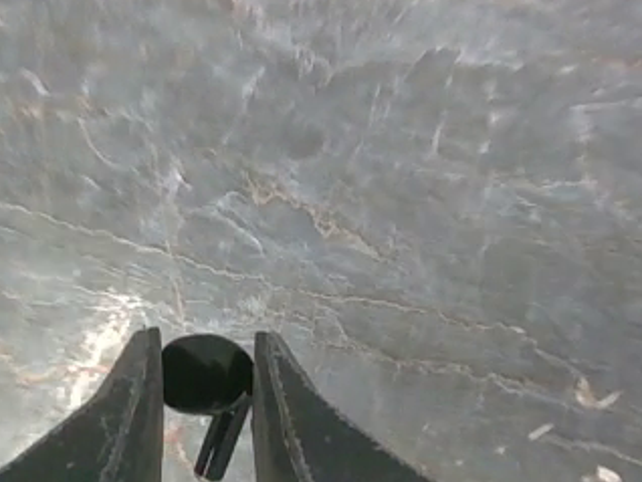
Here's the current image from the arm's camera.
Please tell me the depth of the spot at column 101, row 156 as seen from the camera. 10.1 inches
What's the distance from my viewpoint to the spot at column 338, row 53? 10.3 inches
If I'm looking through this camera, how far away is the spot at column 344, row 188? 10.1 inches
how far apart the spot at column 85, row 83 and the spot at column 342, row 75 3.4 inches
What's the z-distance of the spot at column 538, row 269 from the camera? 10.0 inches
